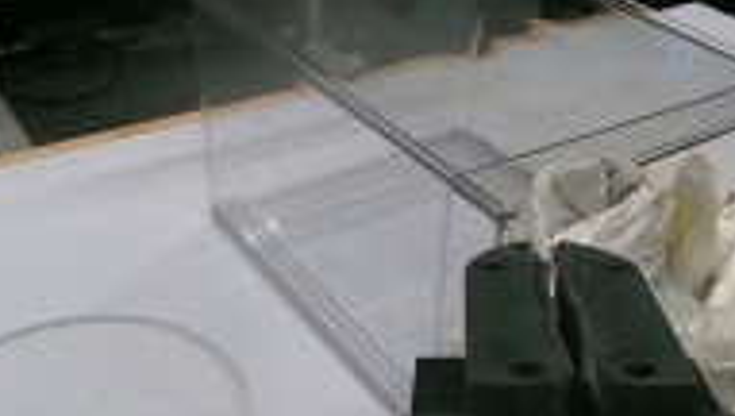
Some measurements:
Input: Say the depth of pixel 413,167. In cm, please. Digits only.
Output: 24.4
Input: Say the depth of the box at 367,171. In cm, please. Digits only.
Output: 26.8
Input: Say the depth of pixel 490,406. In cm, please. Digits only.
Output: 7.7
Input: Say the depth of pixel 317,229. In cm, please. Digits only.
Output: 31.2
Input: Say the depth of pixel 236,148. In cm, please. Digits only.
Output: 35.2
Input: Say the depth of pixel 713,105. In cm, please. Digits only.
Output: 27.7
